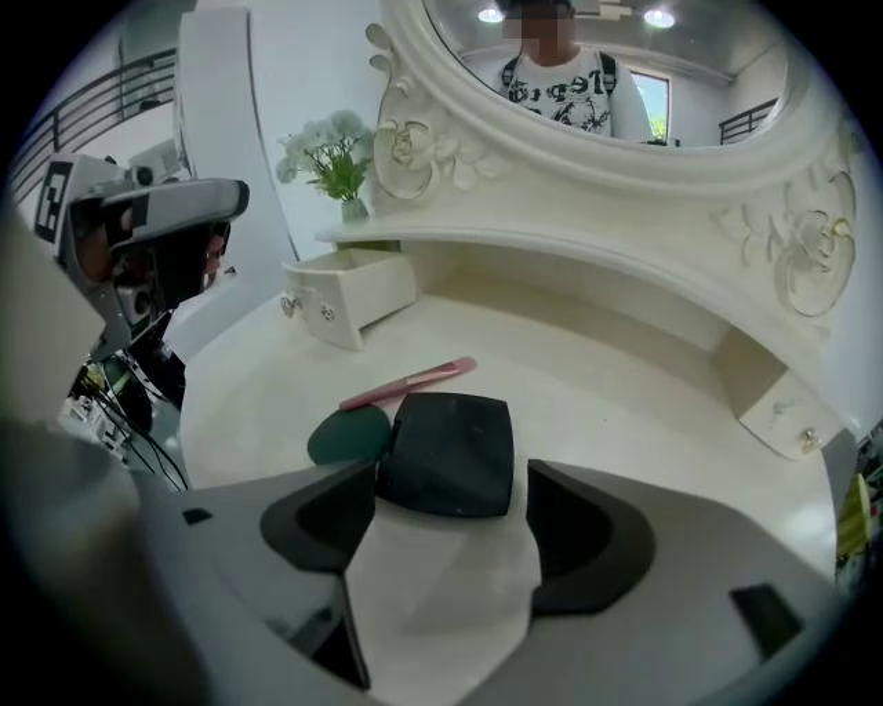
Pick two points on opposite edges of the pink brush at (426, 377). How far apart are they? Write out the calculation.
Actual size: about 11.1 cm
Edges: (341, 409), (475, 360)
Size in pixels = sqrt((475 - 341)^2 + (409 - 360)^2) = 143 px
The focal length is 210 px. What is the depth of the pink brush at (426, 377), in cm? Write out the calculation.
Distance from the camera = focal length * actual size / size in pixels = 210 * 11.1 / 143 = 16.3 cm
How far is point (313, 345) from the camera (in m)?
0.207
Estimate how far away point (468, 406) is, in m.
0.120
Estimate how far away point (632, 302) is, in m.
0.195
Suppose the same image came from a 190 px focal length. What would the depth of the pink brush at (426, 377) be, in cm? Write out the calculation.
Distance from the camera = focal length * actual size / size in pixels = 190 * 11.1 / 143 = 14.7 cm
